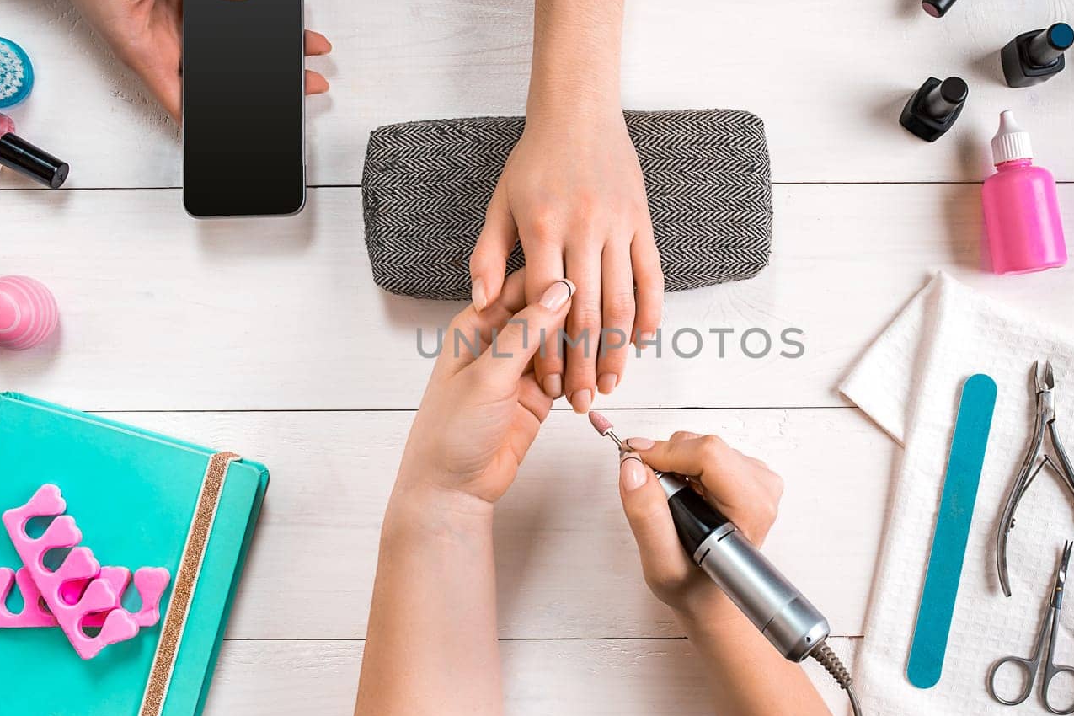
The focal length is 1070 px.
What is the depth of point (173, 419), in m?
0.642
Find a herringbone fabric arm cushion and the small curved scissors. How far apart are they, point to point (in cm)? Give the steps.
Herringbone fabric arm cushion: at (472, 158), depth ≈ 60.8 cm
Small curved scissors: at (1040, 659), depth ≈ 62.1 cm
Offset in the image plane ≈ 43.6 cm
Depth offset = 62.1 - 60.8 = 1.3 cm
Distance = sqrt(offset in the image plane^2 + depth offset^2) = sqrt(43.6^2 + 1.3^2) = 43.6 cm
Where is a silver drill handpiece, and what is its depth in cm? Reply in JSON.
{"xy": [737, 565], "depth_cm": 51.7}
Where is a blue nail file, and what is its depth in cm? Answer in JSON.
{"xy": [953, 530], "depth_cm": 62.7}
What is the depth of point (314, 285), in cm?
64.5
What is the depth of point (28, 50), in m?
0.656
